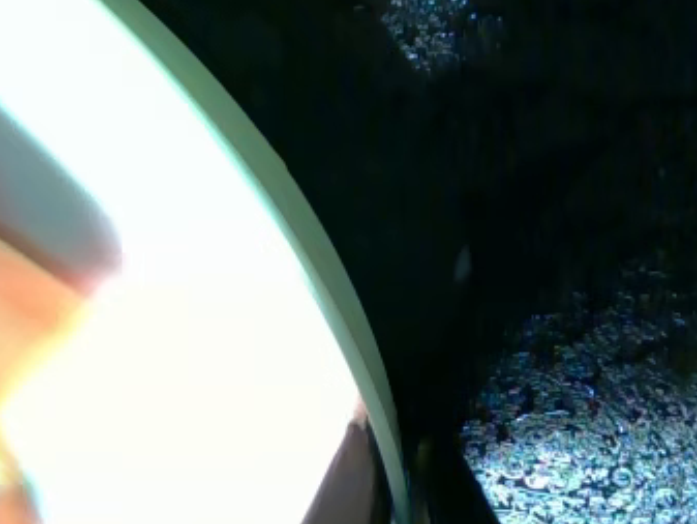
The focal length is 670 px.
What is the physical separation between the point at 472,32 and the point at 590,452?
0.196 feet

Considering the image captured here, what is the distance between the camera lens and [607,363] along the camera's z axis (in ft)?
0.28

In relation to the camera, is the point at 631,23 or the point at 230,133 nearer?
the point at 631,23

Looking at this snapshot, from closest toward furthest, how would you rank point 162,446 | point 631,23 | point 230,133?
point 631,23, point 230,133, point 162,446

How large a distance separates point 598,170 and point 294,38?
0.04m

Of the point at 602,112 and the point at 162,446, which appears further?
the point at 162,446

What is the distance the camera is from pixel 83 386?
0.381 feet

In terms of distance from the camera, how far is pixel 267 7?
7.9 centimetres

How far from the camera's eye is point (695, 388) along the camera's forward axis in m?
0.08

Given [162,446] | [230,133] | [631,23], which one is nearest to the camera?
[631,23]

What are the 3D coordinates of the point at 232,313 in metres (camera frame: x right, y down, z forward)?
(-0.017, 0.007, 0.100)

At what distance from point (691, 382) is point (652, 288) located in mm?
14

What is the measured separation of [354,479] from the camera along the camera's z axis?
0.08m

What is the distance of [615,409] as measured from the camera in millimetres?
89

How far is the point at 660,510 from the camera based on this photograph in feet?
0.31

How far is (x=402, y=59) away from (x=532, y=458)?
60mm

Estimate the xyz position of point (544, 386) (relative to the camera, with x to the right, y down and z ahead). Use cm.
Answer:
(2.7, 1.7, 9.1)

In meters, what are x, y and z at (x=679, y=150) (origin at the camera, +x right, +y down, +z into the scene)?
(0.037, -0.012, 0.072)

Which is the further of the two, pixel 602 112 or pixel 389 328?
pixel 389 328

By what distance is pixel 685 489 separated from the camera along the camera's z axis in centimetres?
9.2

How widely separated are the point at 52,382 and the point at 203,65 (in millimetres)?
63

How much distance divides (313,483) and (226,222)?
45 millimetres

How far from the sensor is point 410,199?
85mm
